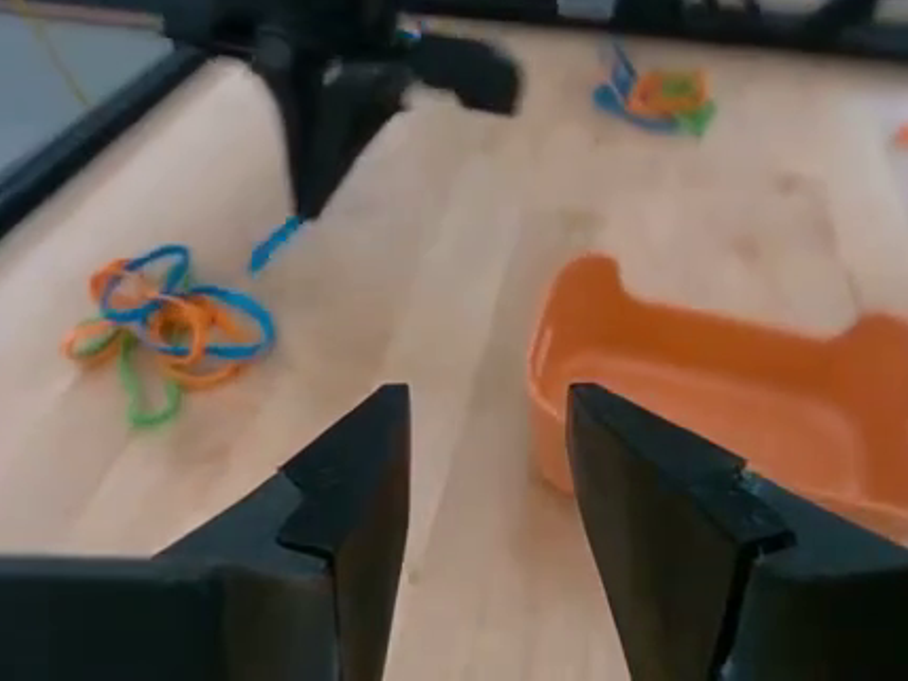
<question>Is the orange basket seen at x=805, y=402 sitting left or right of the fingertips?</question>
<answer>right</answer>
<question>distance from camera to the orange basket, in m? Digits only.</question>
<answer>0.31</answer>
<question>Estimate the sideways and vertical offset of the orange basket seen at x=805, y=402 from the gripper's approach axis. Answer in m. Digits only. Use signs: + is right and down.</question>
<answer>0.16, 0.09</answer>
